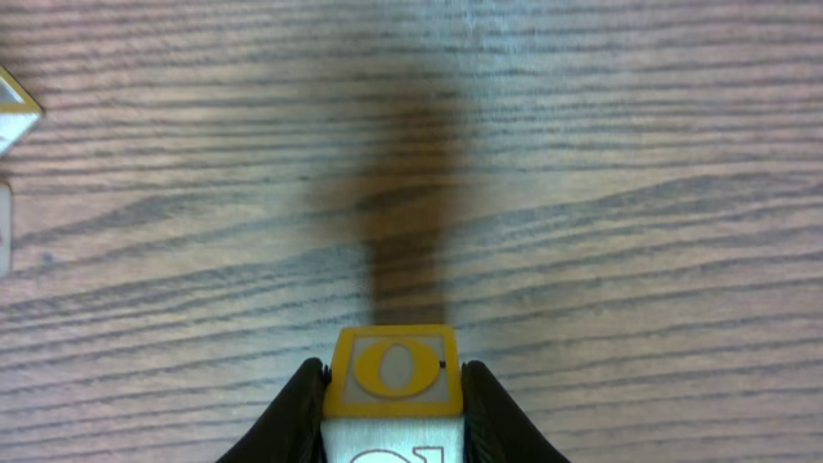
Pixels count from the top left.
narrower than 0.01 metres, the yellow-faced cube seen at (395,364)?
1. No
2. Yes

1

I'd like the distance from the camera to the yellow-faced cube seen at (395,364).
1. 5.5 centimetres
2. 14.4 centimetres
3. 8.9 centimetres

3

